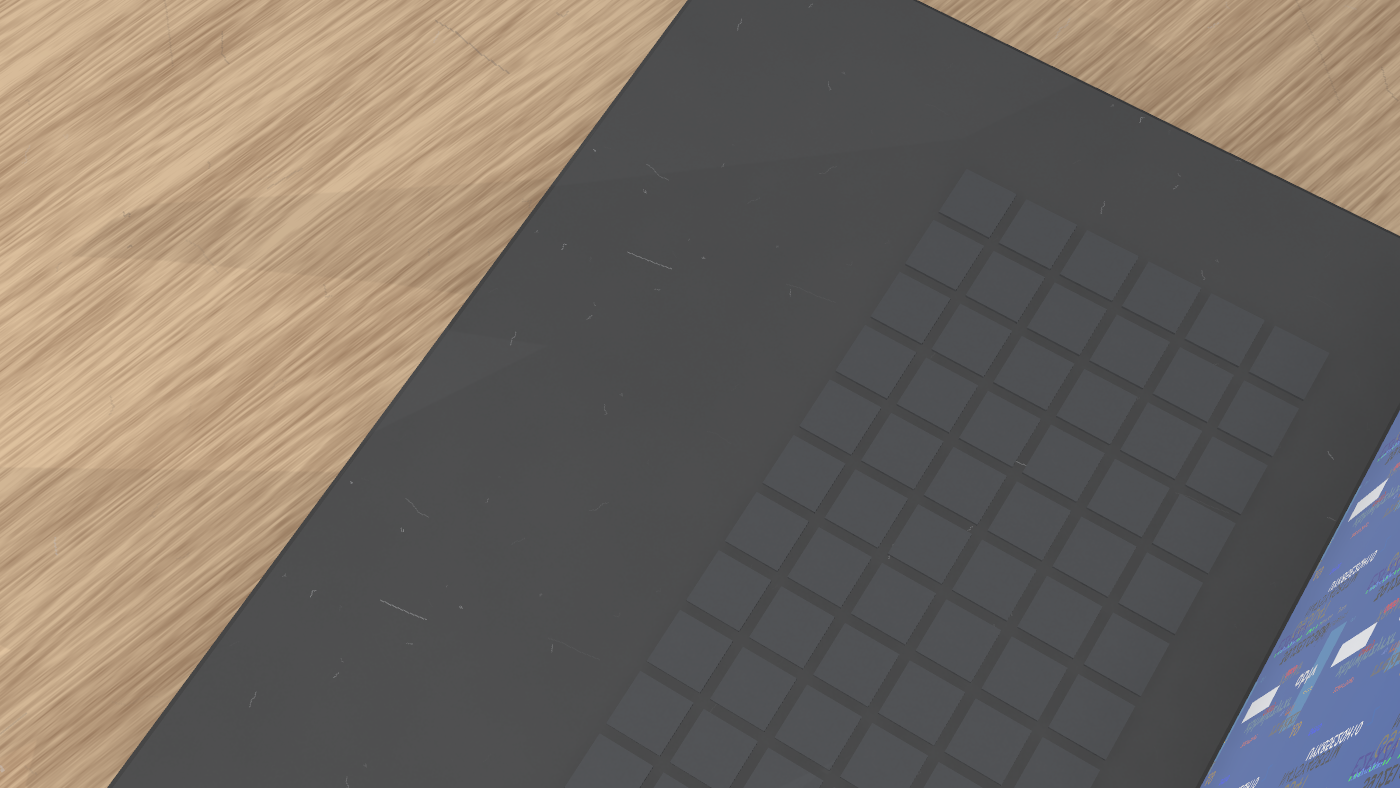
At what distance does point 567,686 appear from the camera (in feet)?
1.706

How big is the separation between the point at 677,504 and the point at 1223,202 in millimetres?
176

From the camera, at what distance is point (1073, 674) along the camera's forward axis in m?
0.517

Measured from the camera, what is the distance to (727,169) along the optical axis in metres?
0.580

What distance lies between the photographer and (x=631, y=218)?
22.61 inches

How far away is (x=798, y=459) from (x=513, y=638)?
0.088m

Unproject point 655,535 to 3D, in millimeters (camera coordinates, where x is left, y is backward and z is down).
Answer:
(12, -536, 37)

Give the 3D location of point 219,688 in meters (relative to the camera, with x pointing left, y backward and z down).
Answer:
(0.123, -0.523, 0.075)

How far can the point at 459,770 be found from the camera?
51.2cm

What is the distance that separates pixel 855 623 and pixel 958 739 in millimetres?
39

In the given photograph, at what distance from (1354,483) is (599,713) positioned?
0.206 m

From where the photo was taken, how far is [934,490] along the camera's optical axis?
1.764 ft

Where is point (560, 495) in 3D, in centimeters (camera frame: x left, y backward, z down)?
(3.7, -54.1, 2.7)

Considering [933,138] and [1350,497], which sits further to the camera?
[933,138]

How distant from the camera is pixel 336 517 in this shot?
541mm

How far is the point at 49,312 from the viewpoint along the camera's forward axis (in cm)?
58.1

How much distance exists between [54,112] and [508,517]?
0.196 m

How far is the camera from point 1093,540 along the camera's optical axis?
0.531 meters

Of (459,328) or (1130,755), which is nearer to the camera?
(1130,755)

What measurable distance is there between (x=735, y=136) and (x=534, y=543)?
0.134m
